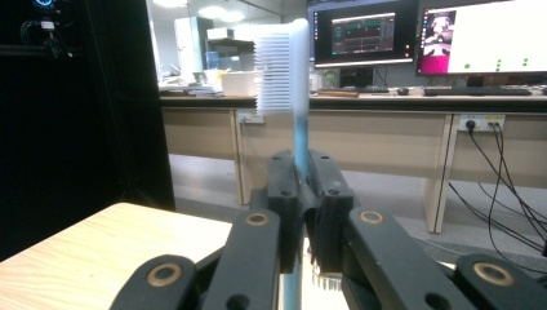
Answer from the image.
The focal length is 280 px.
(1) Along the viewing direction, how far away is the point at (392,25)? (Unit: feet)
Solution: about 5.2 ft
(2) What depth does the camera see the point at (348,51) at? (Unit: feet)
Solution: about 5.7 ft
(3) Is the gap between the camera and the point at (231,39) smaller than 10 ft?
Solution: no
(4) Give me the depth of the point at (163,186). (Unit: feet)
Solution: about 5.1 ft
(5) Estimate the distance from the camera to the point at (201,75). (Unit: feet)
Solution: about 6.6 ft
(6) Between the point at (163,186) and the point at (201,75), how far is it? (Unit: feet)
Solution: about 2.9 ft
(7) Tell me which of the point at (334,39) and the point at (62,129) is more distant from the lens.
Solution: the point at (334,39)
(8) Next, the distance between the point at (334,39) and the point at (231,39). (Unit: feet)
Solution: about 11.2 ft
